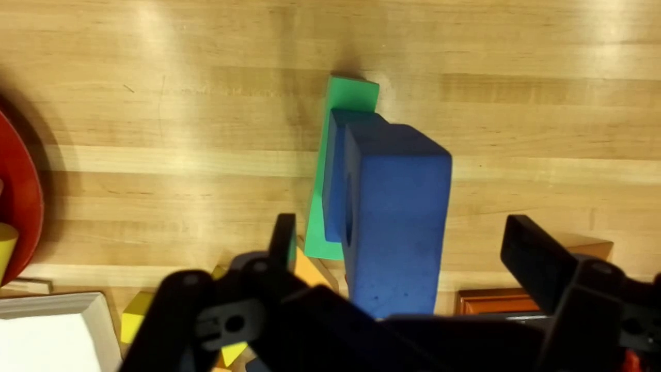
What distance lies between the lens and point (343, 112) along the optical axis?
0.878 ft

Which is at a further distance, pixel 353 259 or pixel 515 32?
pixel 515 32

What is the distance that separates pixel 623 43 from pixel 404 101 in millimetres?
207

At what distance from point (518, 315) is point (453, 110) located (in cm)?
24.0

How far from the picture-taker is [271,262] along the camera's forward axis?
0.117m

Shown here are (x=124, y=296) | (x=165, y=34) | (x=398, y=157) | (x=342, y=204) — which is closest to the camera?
(x=398, y=157)

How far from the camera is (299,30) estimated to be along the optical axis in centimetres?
33.6

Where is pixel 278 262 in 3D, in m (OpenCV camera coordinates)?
(-0.017, 0.024, 0.120)

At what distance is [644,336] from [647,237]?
0.396 m

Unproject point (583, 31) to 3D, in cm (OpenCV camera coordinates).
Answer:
(23.1, -14.1, 34.6)

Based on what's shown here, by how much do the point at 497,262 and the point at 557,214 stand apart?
0.081 m

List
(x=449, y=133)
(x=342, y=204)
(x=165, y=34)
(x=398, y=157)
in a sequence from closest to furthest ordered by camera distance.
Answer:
(x=398, y=157) → (x=342, y=204) → (x=165, y=34) → (x=449, y=133)

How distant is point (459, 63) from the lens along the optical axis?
0.351m

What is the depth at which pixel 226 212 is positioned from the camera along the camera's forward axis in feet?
1.276

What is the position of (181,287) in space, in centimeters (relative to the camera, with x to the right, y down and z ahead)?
(-4.0, 2.7, 10.1)

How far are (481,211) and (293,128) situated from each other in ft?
0.702

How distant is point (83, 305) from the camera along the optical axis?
390 mm

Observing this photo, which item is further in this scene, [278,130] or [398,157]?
[278,130]

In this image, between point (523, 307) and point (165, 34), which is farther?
point (523, 307)

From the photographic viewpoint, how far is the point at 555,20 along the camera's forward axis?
0.342 metres

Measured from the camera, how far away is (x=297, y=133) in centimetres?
36.5

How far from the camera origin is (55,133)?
35.8 centimetres

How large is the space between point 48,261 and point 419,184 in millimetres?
426
